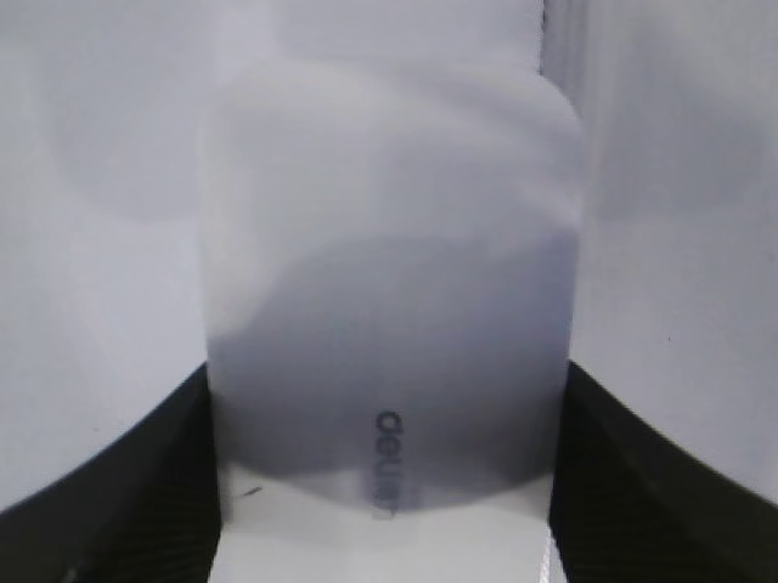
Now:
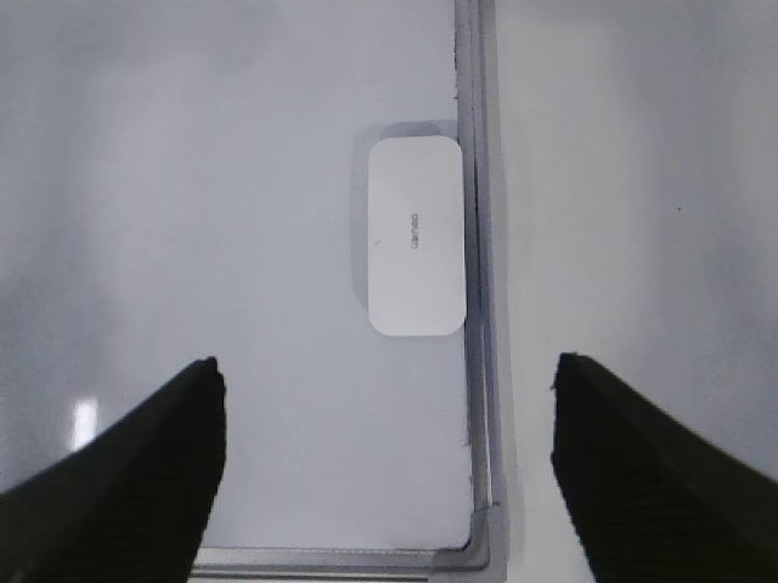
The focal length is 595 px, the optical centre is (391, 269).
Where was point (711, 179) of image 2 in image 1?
out of view
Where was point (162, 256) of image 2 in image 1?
[64, 260]
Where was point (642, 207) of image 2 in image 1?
[737, 253]
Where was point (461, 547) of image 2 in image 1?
out of view
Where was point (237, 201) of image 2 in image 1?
[198, 181]
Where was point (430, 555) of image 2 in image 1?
out of view
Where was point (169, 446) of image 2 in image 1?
on the gripper
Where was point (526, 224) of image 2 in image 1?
[605, 261]
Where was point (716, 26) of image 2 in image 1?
out of view
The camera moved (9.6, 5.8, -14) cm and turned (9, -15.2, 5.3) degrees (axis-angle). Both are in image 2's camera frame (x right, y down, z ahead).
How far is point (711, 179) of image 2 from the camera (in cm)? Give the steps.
In image 1: out of view, so can't triangulate
Depth ~ 40.0 cm
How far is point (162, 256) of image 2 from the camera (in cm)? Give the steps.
In image 1: (64, 260)
Lens distortion: small
Corrected for the turn = (64, 260) rotated by (-9, 15.2, -5.3) degrees = (249, 372)
Disparity in y = 372 - 256 = 116 px
Pixels from centre = 372 - 269 = 103 px
Depth = (focal length * move down - pixels from centre * move ahead) / disparity = (595 * 5.8 - 103 * (-14)) / 116 = (3451 - (-1442)) / 116 = 4893 / 116 = 42.2 cm
